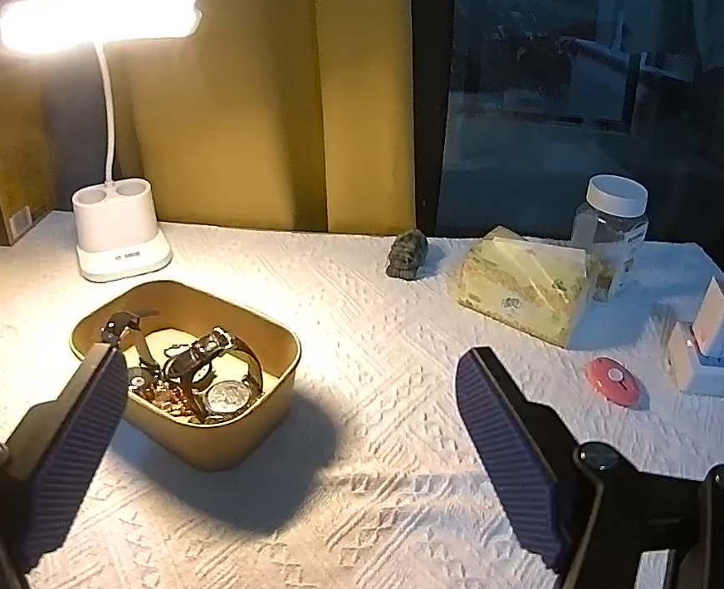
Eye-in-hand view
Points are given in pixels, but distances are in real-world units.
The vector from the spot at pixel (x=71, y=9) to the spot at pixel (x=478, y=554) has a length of 44 cm.
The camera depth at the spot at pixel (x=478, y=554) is 28 cm.
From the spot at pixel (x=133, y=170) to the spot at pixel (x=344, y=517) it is 49 cm.
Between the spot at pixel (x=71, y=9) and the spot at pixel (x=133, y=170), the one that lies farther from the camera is the spot at pixel (x=133, y=170).
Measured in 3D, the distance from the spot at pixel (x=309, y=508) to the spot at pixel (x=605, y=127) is 96 cm.
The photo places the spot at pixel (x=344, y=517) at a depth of 30 cm.
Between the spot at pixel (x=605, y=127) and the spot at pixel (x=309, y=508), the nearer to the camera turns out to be the spot at pixel (x=309, y=508).
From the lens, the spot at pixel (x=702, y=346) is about 38 cm away.
